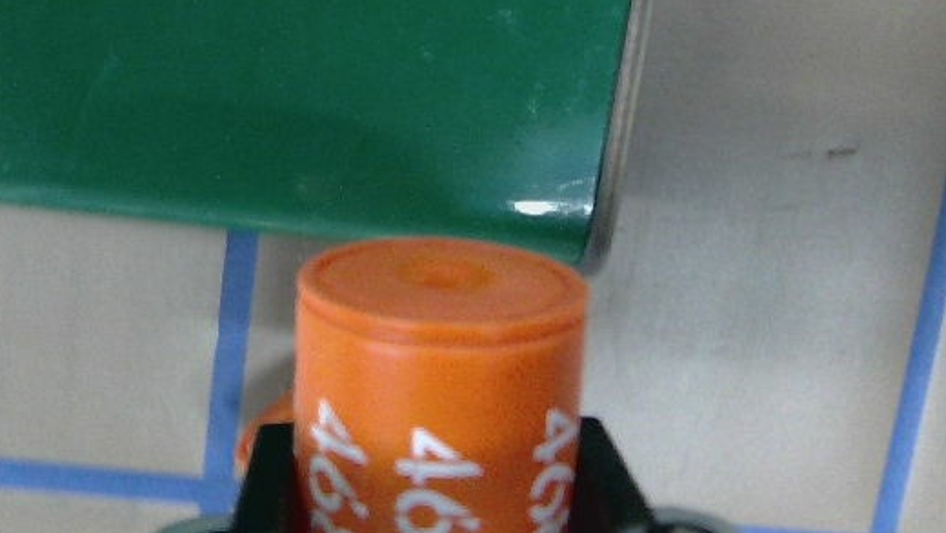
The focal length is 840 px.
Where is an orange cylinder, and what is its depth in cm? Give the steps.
Position in the image: (441, 346)
Endpoints: (295, 412), (577, 423)
Apparent size = sqrt((577 - 295)^2 + (423 - 412)^2) = 282 px
Real size ≈ 4.4 cm
Distance from the camera = focal length * real size / apparent size = 840 * 4.4 / 282 = 13.1 cm
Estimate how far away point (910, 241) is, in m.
0.289
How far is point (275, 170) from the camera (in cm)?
19.6
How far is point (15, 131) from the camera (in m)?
0.189
